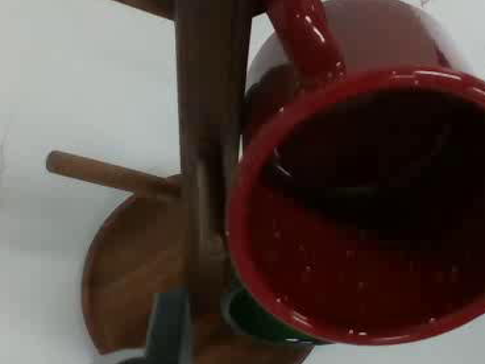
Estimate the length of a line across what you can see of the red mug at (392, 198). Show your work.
True size ≈ 12.6 cm
Edges: (373, 344), (417, 9)
Apparent size = √((417 − 373)² + (344 − 9)²) = 338 px
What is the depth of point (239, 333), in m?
0.45
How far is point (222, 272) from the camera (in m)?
0.41
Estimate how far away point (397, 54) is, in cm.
26.2
